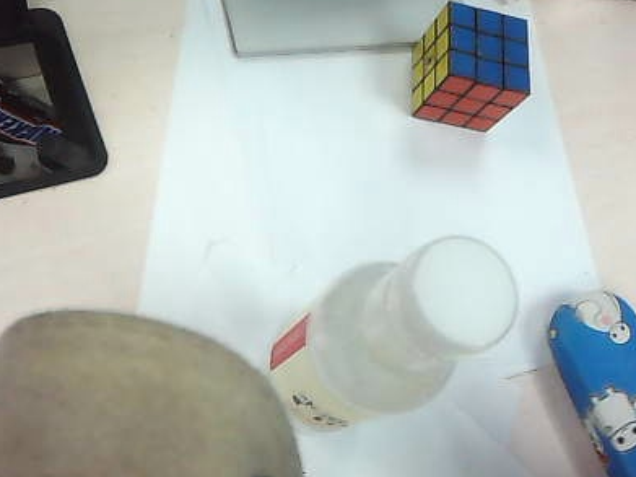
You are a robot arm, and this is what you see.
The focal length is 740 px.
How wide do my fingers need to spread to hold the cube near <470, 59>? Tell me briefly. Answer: To fit around the cube near <470, 59>, the fingers should spread 8.4 cm.
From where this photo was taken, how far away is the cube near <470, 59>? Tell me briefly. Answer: From where the picture was taken, the cube near <470, 59> is about 46.6 cm away.
